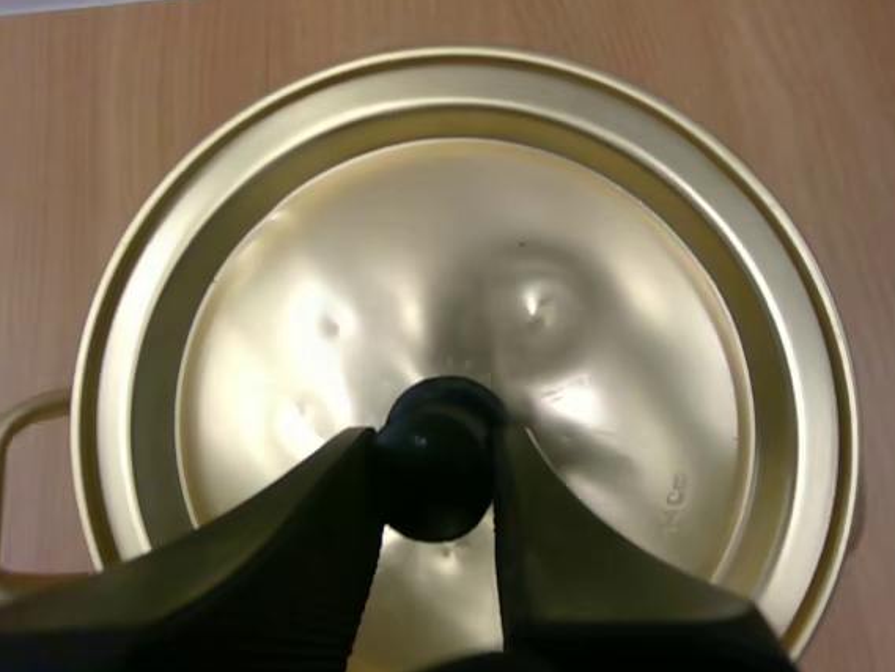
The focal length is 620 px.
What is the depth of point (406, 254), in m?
0.155
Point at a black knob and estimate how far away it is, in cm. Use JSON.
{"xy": [439, 455], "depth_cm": 11.6}
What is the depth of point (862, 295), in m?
0.258
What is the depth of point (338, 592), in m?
0.098
